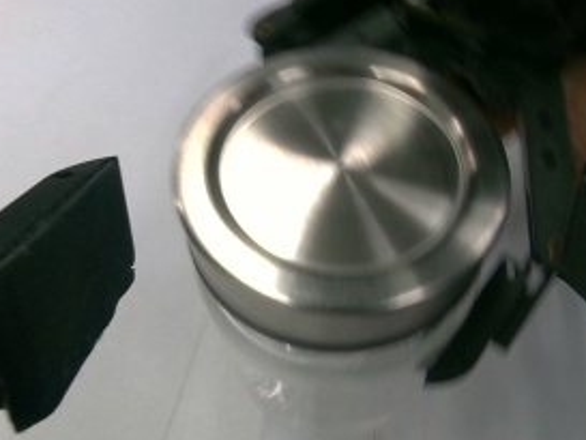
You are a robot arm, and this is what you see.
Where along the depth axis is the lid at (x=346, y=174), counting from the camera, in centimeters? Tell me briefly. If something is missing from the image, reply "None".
The z-distance from the camera to the lid at (x=346, y=174) is 9.8 centimeters.
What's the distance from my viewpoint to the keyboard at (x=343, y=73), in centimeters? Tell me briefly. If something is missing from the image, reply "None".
None
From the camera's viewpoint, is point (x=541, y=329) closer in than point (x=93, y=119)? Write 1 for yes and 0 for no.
1
